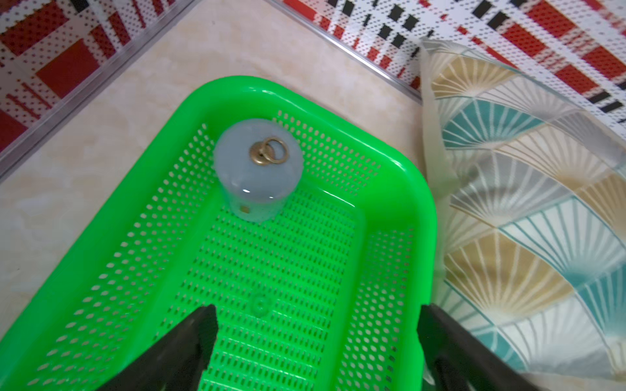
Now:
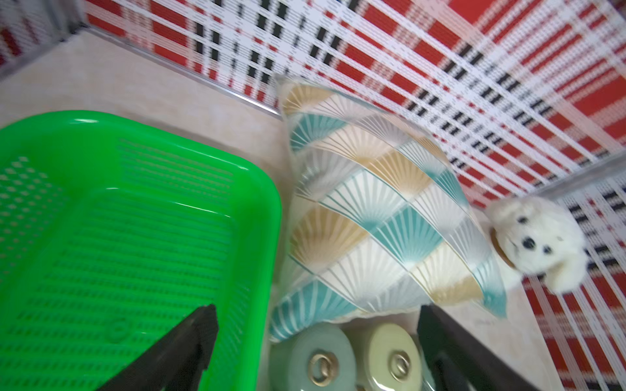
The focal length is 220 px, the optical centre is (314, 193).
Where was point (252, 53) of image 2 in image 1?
[394, 8]
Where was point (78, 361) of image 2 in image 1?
[230, 325]
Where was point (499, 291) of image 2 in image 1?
out of view
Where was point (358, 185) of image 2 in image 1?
[564, 220]
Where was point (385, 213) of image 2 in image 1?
[599, 266]
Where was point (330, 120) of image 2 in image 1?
[515, 113]
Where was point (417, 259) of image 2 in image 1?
[623, 334]
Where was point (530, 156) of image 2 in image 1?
out of view
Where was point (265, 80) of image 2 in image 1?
[397, 43]
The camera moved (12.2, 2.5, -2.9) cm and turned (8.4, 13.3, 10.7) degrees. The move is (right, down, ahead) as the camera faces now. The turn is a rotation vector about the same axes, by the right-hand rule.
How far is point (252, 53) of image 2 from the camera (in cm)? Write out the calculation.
Match in image 1: (394, 8)
Lens distortion: small, but non-square pixels can throw off triangulation
Depth ≈ 46.2 cm
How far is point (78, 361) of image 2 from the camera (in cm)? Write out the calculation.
Match in image 1: (230, 325)
Lens distortion: small, but non-square pixels can throw off triangulation
Depth ≈ 21.2 cm
